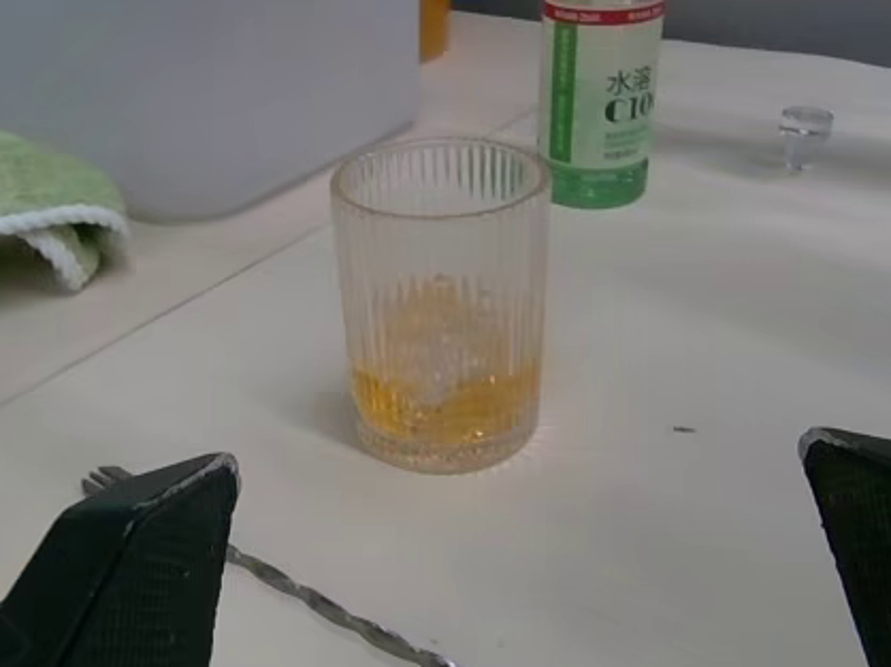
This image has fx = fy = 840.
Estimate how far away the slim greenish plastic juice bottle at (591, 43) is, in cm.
42.4
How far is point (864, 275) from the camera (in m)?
0.389
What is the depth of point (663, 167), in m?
0.502
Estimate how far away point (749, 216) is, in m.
0.445
